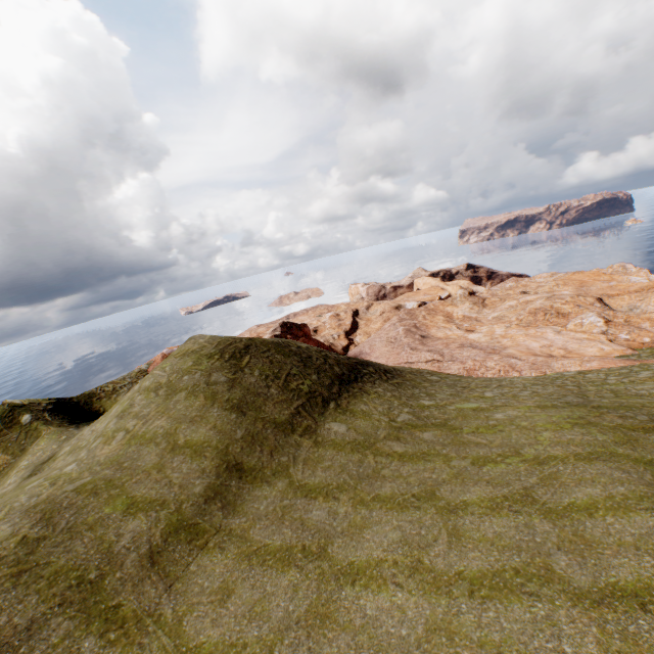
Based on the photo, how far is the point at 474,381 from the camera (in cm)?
2728

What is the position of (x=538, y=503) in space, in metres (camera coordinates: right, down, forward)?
(6.46, 5.39, 10.01)

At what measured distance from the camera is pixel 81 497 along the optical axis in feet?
42.7

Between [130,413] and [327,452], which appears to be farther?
[130,413]

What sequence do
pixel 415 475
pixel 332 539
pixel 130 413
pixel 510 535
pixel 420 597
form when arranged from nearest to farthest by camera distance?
pixel 420 597, pixel 510 535, pixel 332 539, pixel 415 475, pixel 130 413

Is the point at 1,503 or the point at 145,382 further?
the point at 145,382

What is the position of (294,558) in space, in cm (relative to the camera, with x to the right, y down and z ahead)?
(-100, 717, 1013)

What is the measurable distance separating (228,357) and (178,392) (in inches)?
142

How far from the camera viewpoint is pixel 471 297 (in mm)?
56375

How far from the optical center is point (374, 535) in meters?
10.3

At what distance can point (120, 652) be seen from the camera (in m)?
8.28

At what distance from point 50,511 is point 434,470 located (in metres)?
14.8

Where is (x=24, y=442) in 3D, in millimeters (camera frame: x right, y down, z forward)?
(-25104, 9610, 27094)

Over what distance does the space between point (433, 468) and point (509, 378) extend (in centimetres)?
1788

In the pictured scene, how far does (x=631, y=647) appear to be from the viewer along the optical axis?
5426 mm

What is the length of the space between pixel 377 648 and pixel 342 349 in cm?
4663

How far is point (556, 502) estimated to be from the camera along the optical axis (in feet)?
32.3

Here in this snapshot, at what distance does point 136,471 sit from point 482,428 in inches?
635

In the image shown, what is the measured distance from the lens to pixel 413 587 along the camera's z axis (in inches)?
325

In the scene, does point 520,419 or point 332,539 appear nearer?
point 332,539

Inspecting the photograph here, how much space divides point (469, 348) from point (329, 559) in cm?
2982

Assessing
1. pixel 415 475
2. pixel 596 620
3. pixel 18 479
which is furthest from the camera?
pixel 18 479

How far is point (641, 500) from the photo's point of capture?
8820 millimetres
